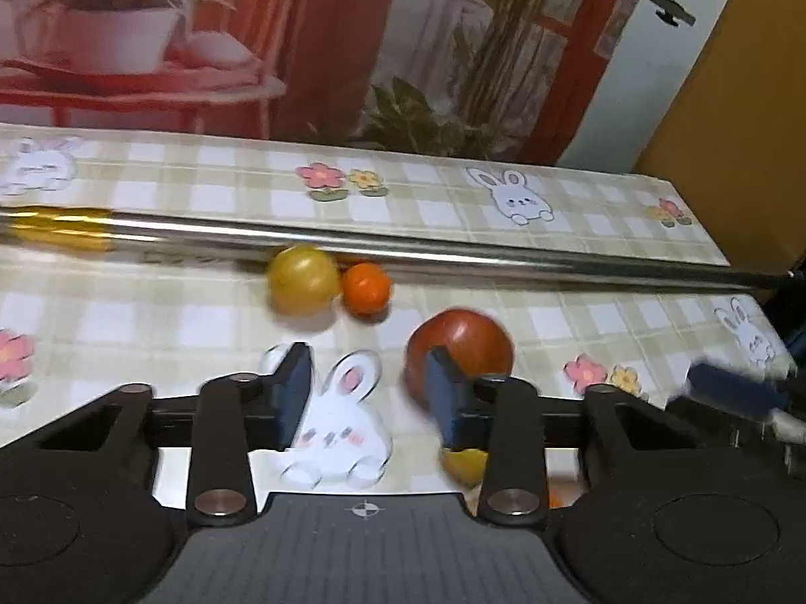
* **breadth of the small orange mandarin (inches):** 1.4
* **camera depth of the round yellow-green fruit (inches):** 12.2
